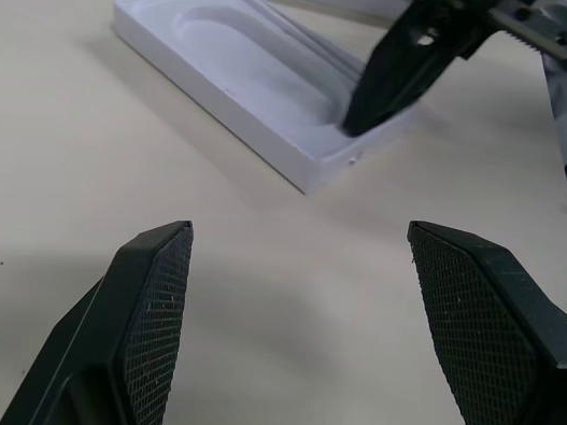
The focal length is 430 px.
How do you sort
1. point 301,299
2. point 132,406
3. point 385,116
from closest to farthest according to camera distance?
point 132,406
point 301,299
point 385,116

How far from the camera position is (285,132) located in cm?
19.5

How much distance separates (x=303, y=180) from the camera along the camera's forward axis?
0.192 metres

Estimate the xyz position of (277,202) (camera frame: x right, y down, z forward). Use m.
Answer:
(-0.003, -0.004, 0.188)

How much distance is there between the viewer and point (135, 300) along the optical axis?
6.5 centimetres

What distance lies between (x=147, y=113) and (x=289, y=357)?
5.52 inches

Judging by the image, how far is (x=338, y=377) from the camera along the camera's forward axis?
0.131 m

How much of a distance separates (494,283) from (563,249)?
0.167 metres

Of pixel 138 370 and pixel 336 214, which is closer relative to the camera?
pixel 138 370

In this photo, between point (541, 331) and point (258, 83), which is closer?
point (541, 331)

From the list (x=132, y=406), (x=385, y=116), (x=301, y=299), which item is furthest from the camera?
(x=385, y=116)

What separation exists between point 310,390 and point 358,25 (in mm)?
266

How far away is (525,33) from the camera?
0.178 meters

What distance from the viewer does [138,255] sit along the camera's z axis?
0.075 metres

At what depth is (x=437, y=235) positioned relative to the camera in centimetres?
9.2

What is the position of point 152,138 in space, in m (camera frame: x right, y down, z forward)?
(-0.063, -0.035, 0.198)

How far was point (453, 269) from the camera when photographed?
0.273ft

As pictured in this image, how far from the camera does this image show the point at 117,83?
0.714 feet

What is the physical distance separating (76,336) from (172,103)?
174 mm

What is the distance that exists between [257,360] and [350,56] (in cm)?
19.7

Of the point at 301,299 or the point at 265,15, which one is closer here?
the point at 301,299

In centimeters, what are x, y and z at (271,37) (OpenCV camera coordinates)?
(-0.7, -11.0, 26.1)

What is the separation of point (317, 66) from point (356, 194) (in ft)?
0.302
